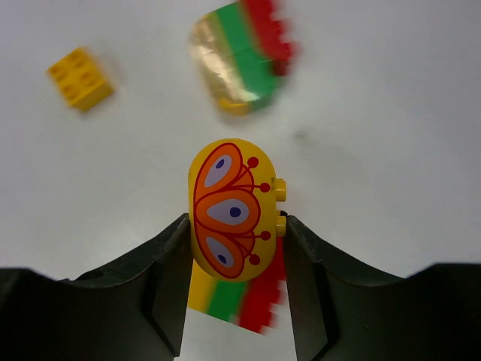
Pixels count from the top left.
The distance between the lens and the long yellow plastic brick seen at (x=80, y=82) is 7.5 in.
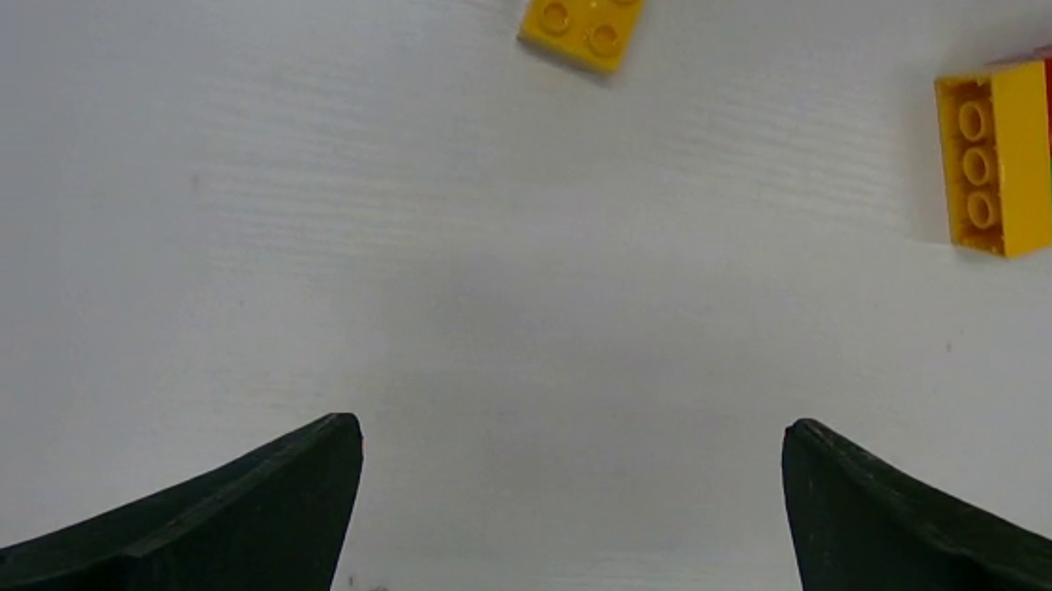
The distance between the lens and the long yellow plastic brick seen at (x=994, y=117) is 9.3 in.
